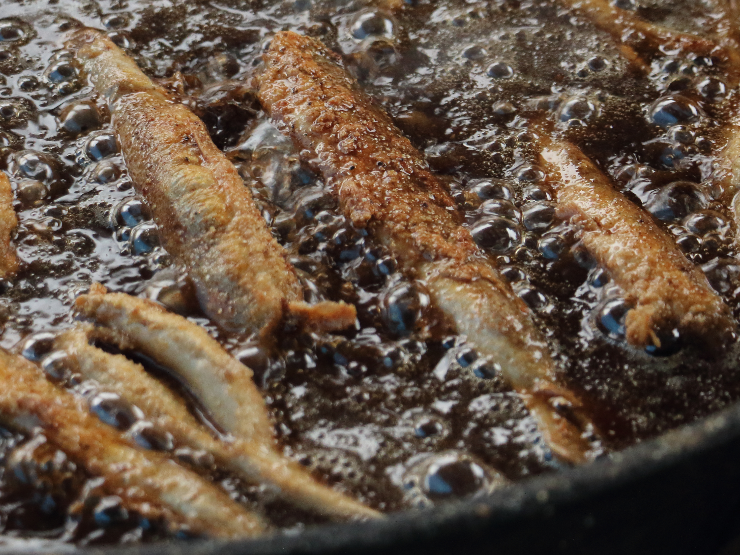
camera-to-breaded fish fillet at pixel (417, 227) distance: 40.0 centimetres
